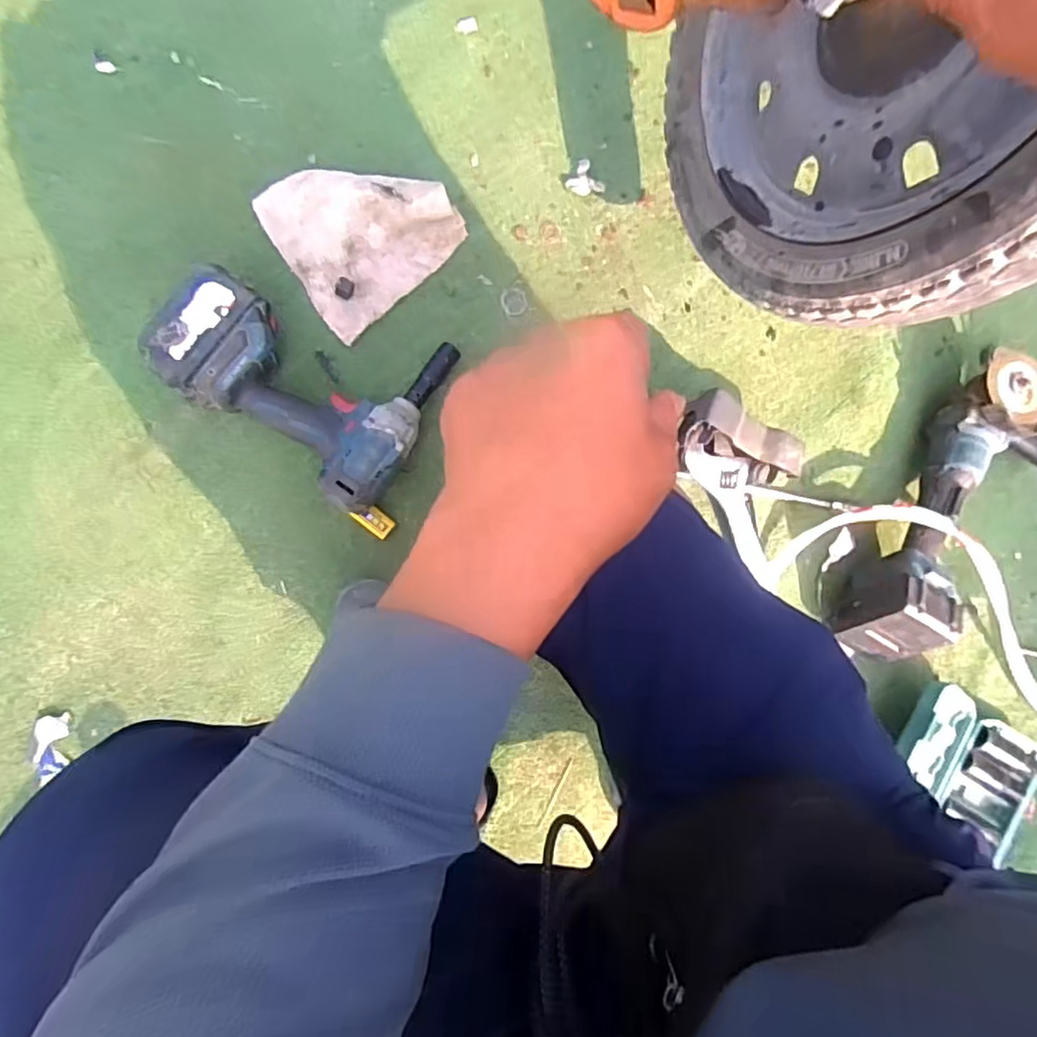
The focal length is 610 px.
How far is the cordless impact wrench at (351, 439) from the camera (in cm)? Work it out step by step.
Edge pixels: (159, 308), (417, 439)
Physical span across the view ≈ 29.0 cm
Span in pixels = sqrt((417 - 159)^2 + (439 - 308)^2) = 289 px
Depth = focal length * physical span / span in pixels = 610 * 29.0 / 289 = 61.2 cm
